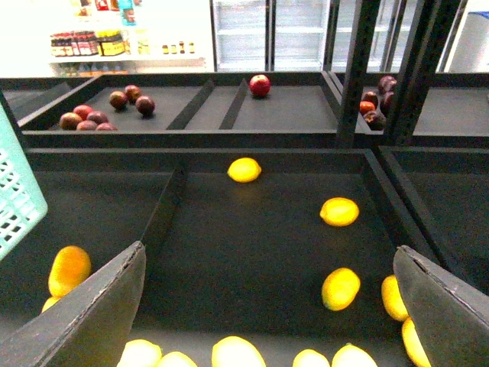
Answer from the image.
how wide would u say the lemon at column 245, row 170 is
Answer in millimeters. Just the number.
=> 94
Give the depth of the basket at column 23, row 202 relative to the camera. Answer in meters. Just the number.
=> 0.449
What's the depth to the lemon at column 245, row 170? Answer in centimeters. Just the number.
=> 85.5
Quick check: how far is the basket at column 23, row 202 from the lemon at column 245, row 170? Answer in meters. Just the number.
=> 0.529
